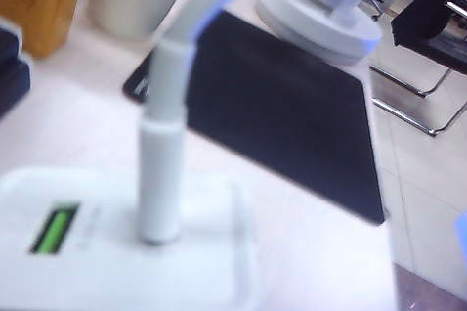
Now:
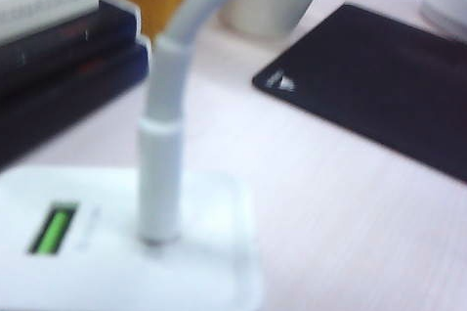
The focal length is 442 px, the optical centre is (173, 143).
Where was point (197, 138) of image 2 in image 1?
[80, 150]
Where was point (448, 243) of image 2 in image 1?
[262, 222]
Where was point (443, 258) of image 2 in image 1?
[258, 235]
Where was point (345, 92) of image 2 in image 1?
[196, 96]
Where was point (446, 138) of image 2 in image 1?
[267, 135]
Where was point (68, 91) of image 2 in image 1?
out of view
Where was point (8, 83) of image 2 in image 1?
out of view
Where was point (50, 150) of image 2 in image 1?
out of view
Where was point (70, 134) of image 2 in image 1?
out of view
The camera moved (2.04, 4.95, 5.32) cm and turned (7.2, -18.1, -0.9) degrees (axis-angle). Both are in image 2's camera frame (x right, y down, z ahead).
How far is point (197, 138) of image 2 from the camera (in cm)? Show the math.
In image 1: (80, 150)
Lens distortion: small
Without the rotation = (80, 150) rotated by (-7.2, 18.1, 0.9) degrees = (221, 206)
Parallax in y = 206 − 138 = 68 px
Pixels from centre = 206 − 143 = 63 px
Depth = (focal length × move down − pixels from centre × move ahead) / parallax = (442 × 4.95 − 63 × 5.32) / 68 = (2187.9 − 335.16) / 68 = 1852.74 / 68 = 27.2 cm
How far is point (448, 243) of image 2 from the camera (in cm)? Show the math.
In image 1: (262, 222)
Lens distortion: small
Without the rotation = (262, 222) rotated by (-7.2, 18.1, 0.9) degrees = (427, 299)
Parallax in y = 299 − 243 = 56 px
Pixels from centre = 299 − 143 = 156 px
Depth = (focal length × move down − pixels from centre × move ahead) / parallax = (442 × 4.95 − 156 × 5.32) / 56 = (2187.9 − 829.92) / 56 = 1357.98 / 56 = 24.2 cm
